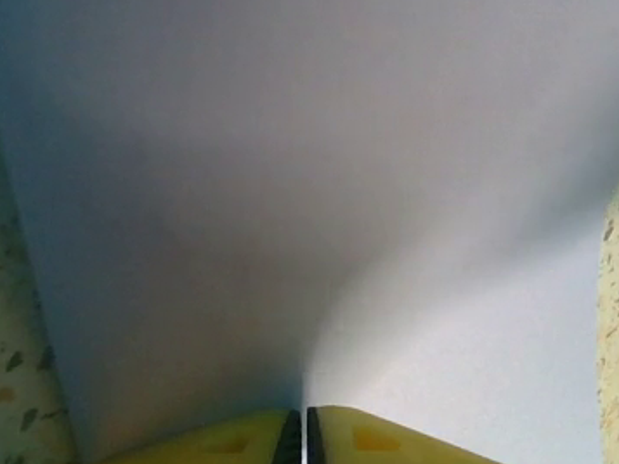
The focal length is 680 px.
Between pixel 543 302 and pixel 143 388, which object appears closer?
pixel 143 388

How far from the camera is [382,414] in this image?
108 millimetres

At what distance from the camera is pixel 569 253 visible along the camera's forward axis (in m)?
0.125

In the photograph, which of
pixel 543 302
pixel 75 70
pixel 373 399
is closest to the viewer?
pixel 75 70

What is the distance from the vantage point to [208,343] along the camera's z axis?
3.09 inches

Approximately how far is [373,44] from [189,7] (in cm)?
2.4

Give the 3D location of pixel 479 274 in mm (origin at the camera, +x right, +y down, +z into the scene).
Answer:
(27, 7, 108)

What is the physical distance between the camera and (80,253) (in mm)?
64

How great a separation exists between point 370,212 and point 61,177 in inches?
1.58

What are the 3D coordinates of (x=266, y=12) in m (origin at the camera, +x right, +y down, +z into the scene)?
(-0.004, -0.022, 0.066)

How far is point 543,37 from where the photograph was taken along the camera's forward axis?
9.4 cm

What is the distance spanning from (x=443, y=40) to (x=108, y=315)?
0.166 ft

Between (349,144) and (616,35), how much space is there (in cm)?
5.5

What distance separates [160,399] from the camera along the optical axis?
0.078 meters

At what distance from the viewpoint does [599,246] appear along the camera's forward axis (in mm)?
131

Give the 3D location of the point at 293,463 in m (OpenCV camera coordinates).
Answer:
(-0.002, 0.028, 0.084)

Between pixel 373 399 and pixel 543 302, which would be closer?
pixel 373 399

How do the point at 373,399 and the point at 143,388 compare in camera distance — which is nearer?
the point at 143,388

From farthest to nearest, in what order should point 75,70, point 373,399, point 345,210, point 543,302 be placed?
point 543,302, point 373,399, point 345,210, point 75,70

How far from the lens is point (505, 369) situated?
126 millimetres

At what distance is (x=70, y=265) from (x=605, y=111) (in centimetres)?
9.1

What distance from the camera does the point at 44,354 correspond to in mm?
66
